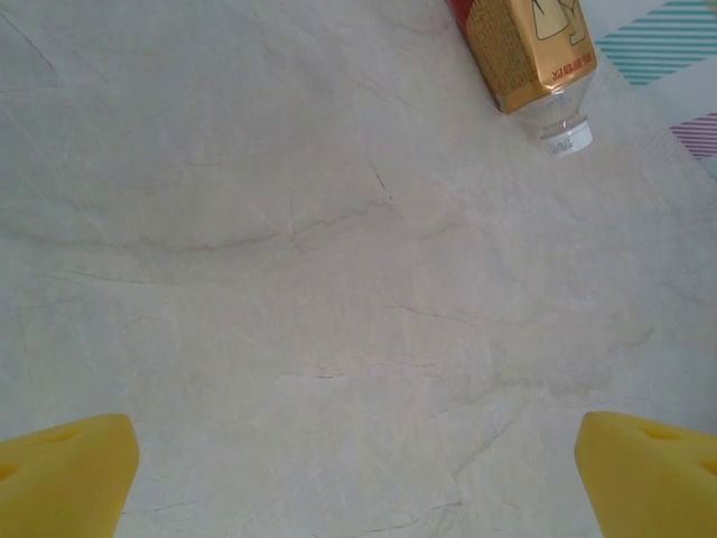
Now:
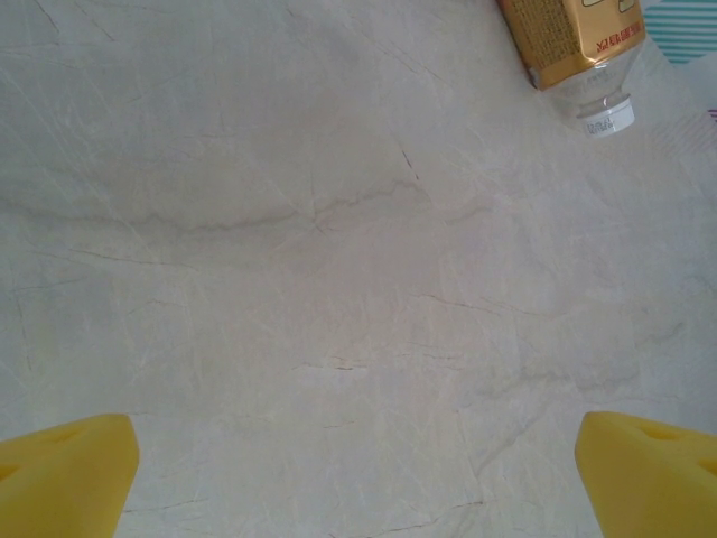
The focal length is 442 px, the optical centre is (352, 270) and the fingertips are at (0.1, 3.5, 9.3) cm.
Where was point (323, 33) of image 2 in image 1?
[299, 68]
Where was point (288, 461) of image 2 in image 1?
[272, 465]
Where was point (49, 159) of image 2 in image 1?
[49, 190]
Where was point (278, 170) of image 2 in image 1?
[259, 195]
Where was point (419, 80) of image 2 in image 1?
[390, 108]
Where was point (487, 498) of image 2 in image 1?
[466, 499]
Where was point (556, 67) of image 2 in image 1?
[517, 93]
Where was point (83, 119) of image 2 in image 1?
[79, 153]
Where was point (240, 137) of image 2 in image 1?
[223, 165]
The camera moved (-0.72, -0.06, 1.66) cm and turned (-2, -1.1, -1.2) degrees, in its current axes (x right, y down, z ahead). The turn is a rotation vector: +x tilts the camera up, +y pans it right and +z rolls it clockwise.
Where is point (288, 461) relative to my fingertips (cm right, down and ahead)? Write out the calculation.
Same point in image 1: (272, 465)
Lens distortion: small
With the camera's turn undone = (272, 465) rotated by (2, 1.1, 1.2) degrees = (278, 445)
Shift in y = 445 - 461 = -16 px
Pixels from centre = 445 - 270 = 175 px
Depth = (focal length × move down - pixels from centre × move ahead) / shift = (442 × (-0.06) - 175 × 1.66) / (-16) = (-26.52 - 290.5) / (-16) = -317.02 / (-16) = 19.8 cm
Right of the camera = (x - centre x) × depth / focal length = (288 - 352) × 19.8 / 442 = -2.9 cm
Down from the camera = (y - centre y) × depth / focal length = (461 - 270) × 19.8 / 442 = 8.6 cm
From the fingertips = (right, down, depth) - fingertips = (-2.9, 8.6, 19.8) - (0.1, 3.5, 9.3) = (-3.0, 5.1, 10.5) cm
Would the fingertips close on that exact spot? no
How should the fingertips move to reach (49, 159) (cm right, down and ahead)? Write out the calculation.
Same point in image 1: (49, 190)
Lens distortion: small, but the point shifts too little to triangulate reliably
Depth by eye ≈ 15.1 cm
Right of the camera = (x - centre x) × depth / focal length = (49 - 352) × 15.1 / 442 = -10.4 cm
Down from the camera = (y - centre y) × depth / focal length = (159 - 270) × 15.1 / 442 = -3.8 cm
From the fingertips = (right, down, depth) - fingertips = (-10.4, -3.8, 15.1) - (0.1, 3.5, 9.3) = (-10.5, -7.3, 5.8) cm
Would the fingertips close on that exact spot? no
